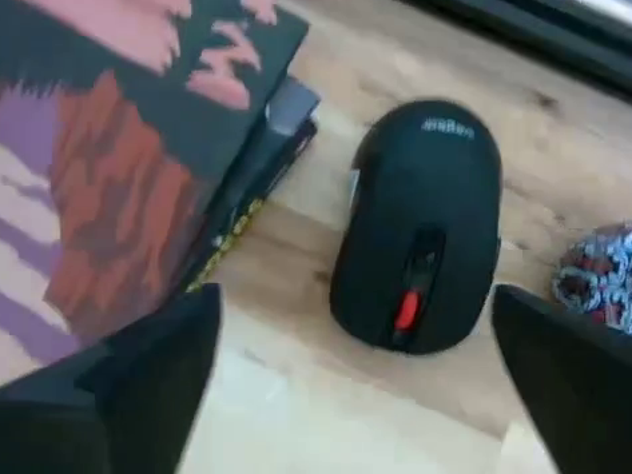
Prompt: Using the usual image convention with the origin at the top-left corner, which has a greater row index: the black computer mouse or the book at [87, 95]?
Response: The black computer mouse.

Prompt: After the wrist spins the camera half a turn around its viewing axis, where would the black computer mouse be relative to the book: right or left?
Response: Left.

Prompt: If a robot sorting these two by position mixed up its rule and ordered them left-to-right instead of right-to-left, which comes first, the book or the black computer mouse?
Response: The book.

